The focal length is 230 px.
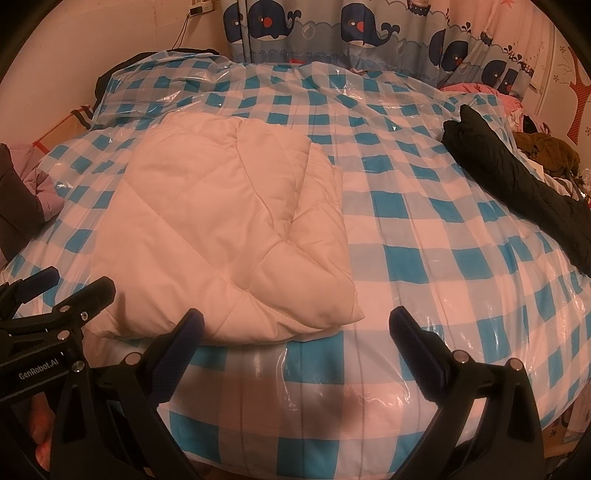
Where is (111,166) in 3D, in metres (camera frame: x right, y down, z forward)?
(-0.485, -0.212, 0.419)

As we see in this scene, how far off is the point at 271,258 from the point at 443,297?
0.217m

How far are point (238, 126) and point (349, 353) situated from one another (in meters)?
0.276

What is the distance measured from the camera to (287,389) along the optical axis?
18.2cm

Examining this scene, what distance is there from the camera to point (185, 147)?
200 mm

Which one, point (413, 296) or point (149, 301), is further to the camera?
point (413, 296)

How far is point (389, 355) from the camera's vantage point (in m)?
0.197

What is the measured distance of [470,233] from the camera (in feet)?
0.963

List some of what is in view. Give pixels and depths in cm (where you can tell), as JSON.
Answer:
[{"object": "cover", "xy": [424, 250], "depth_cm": 28.2}, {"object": "black padded garment", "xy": [517, 184]}, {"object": "whale-print curtain", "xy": [350, 33]}]

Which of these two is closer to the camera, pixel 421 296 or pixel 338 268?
pixel 338 268

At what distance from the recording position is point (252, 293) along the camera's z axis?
161mm

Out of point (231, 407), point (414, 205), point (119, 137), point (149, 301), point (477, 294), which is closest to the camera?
point (149, 301)

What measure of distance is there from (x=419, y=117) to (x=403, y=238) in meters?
0.526

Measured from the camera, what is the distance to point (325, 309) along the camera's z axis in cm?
15.6

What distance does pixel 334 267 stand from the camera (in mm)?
192

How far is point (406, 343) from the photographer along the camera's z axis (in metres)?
0.084

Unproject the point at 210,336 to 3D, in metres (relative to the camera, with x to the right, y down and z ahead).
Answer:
(-0.062, 0.063, 0.146)

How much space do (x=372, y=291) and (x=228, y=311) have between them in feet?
0.541
